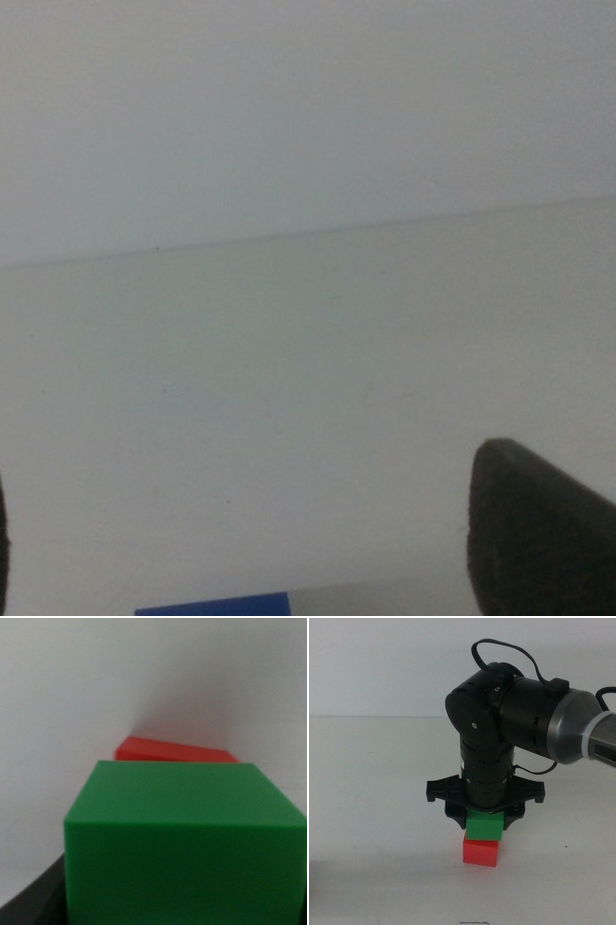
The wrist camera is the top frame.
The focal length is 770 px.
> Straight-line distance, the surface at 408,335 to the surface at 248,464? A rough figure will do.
approx. 152 mm
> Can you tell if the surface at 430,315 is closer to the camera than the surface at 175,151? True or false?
true
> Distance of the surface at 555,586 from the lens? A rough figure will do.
approx. 96 mm
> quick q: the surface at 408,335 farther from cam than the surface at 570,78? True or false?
false
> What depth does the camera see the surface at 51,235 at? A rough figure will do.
approx. 627 mm
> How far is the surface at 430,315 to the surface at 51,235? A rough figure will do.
approx. 318 mm
